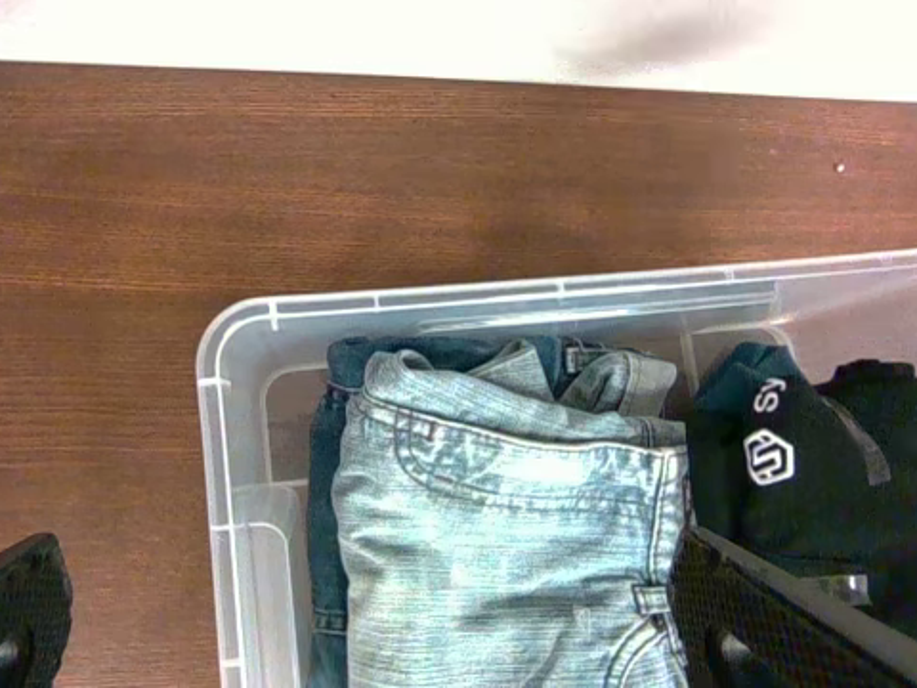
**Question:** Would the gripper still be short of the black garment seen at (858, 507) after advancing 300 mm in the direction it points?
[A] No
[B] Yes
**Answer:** [A] No

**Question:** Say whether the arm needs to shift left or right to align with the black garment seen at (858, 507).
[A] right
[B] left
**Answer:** [A] right

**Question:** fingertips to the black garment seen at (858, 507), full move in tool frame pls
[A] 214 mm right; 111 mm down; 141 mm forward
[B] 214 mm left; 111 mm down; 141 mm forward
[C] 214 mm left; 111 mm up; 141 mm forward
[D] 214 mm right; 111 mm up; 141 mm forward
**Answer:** [A] 214 mm right; 111 mm down; 141 mm forward

